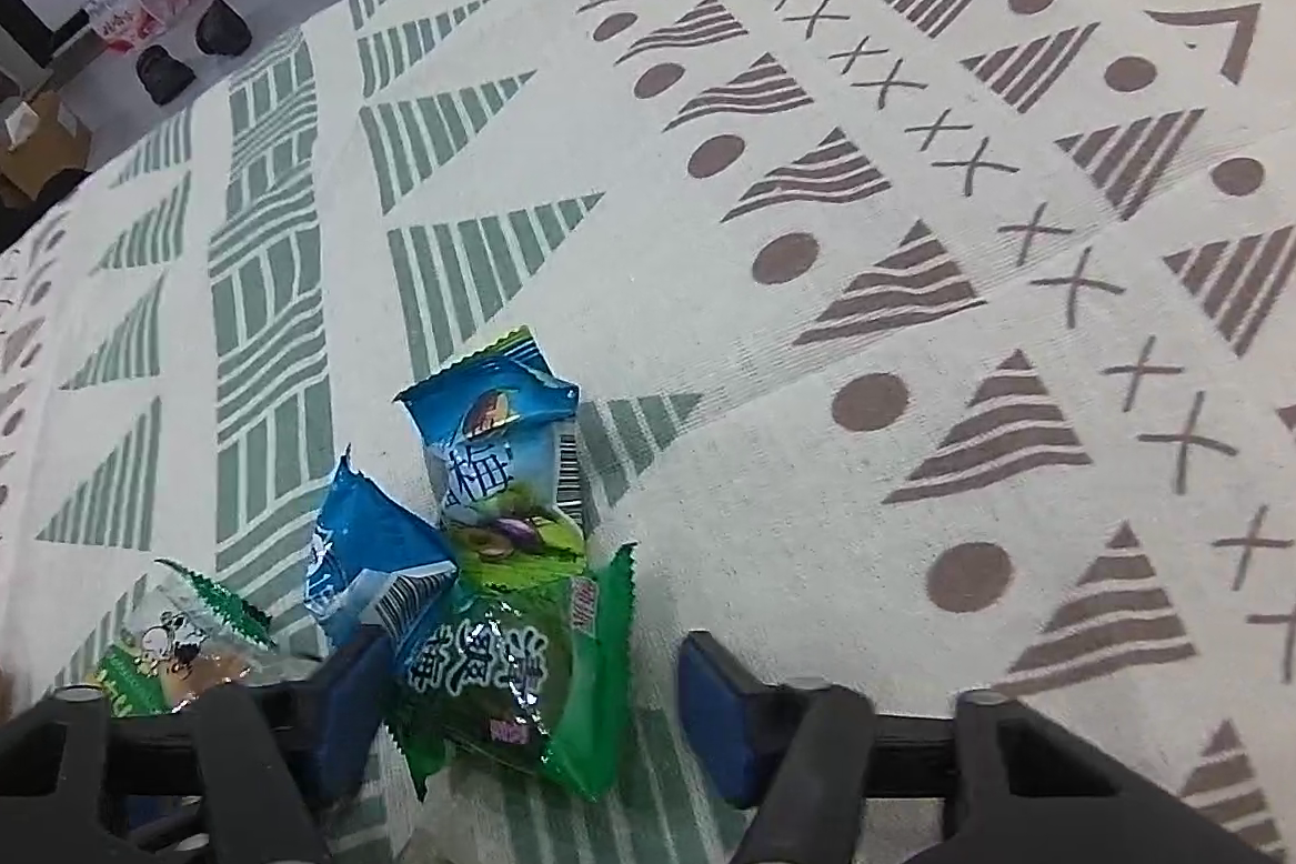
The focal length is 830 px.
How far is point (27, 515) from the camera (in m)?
0.31
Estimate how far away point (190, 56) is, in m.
1.80
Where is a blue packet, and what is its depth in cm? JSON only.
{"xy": [378, 563], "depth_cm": 17.6}
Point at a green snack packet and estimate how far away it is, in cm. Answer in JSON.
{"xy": [520, 677], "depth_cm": 14.6}
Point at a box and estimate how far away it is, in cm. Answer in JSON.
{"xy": [57, 147], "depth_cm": 167.3}
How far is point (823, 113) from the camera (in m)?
0.22
